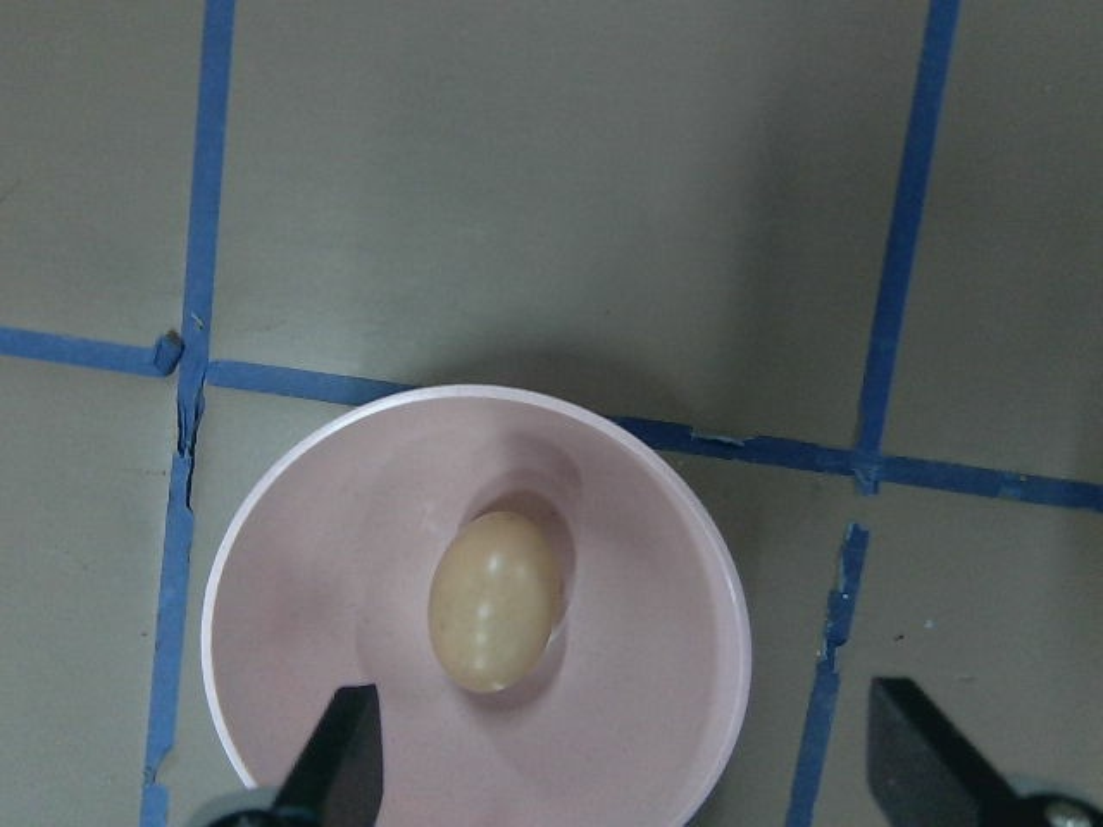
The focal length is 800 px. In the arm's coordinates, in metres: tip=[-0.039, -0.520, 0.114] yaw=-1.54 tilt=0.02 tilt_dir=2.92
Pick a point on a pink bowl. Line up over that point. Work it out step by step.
Pink bowl: pixel (617, 733)
Going straight down, the gripper lands at: (594, 541)
Gap right in the picture ~ 0.006 m
Gap up in the picture ~ -0.056 m
Picture right, in the arm's axes = (cos(yaw), sin(yaw)) = (cos(-1.54), sin(-1.54)) = (0.031, -1.000)
Picture up, in the arm's axes = (-sin(yaw), cos(yaw)) = (1.000, 0.031)
Move = gap right * picture right + gap up * picture up = 0.006 * (0.031, -1.000) + (-0.056) * (1.000, 0.031) = (-0.056, -0.008) m
New position = tip + move = (-0.039, -0.520) + (-0.056, -0.008) = (-0.095, -0.528) m
Length of the move = sqrt((-0.056)**2 + (-0.008)**2) = 0.057 m
Lined up before moving (within 0.02 m)? 0.057 >= 0.02, so no
